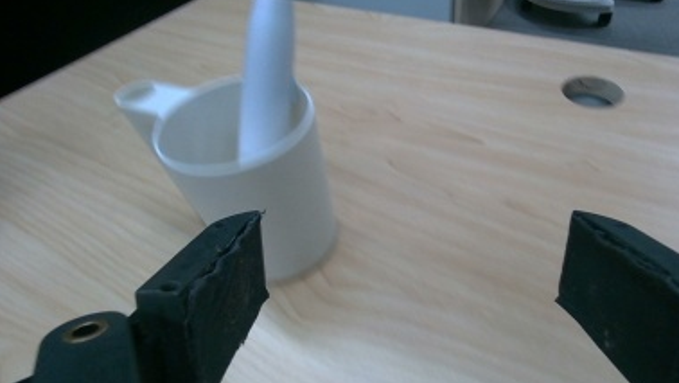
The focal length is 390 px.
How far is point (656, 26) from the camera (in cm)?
152.9
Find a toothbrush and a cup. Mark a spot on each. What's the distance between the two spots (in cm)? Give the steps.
Toothbrush: pixel (264, 71), depth ≈ 18.3 cm
Cup: pixel (254, 175), depth ≈ 17.2 cm
Offset in the image plane ≈ 5.0 cm
Depth offset = 18.3 - 17.2 = 1.1 cm
Straight-line distance = √(offset in the image plane² + depth offset²) = √(5.0² + 1.1²) = 5.1 cm
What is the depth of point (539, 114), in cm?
32.1
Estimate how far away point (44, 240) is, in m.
0.277
